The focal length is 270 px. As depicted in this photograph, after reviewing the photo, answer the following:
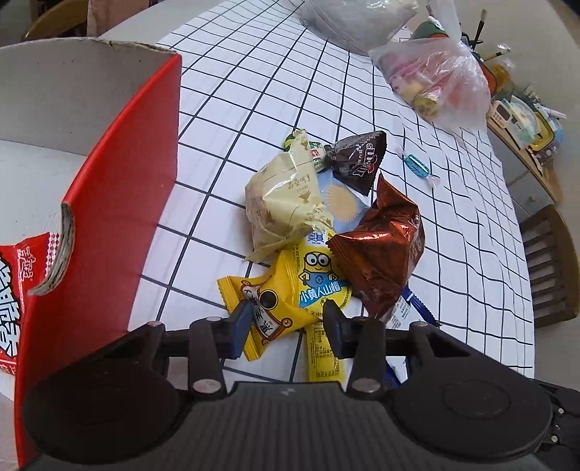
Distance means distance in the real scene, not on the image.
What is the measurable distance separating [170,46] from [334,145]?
0.254 meters

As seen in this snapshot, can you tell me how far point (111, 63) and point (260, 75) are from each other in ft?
0.725

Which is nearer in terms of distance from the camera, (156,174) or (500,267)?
(156,174)

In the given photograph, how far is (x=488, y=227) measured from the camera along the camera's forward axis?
0.331m

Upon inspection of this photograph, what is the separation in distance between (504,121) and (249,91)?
2.499 feet

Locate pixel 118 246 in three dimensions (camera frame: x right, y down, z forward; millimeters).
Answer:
(-79, 3, 110)

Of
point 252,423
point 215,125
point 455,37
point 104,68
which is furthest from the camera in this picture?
point 455,37

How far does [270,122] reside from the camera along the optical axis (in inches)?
10.04

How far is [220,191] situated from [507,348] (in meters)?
0.395

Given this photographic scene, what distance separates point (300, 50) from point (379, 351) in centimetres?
43.5

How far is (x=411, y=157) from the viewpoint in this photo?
0.993 feet

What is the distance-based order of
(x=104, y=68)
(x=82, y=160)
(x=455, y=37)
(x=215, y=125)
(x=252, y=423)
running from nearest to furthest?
(x=252, y=423) → (x=104, y=68) → (x=82, y=160) → (x=215, y=125) → (x=455, y=37)

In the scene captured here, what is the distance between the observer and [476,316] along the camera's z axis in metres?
0.249

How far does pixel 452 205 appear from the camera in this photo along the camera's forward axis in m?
0.311

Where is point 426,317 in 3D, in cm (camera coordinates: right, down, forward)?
(12.0, 6.6, 20.5)

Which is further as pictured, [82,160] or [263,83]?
[263,83]

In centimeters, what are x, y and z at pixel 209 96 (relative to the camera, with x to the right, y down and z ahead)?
(-8.0, -15.1, 24.4)

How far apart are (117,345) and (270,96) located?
0.283m

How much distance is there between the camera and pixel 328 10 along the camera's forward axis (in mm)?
357

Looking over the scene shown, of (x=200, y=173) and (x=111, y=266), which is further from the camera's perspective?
(x=200, y=173)

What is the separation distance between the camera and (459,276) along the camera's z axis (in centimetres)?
26.2

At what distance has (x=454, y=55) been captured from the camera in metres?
0.298

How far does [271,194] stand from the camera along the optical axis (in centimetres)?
15.2
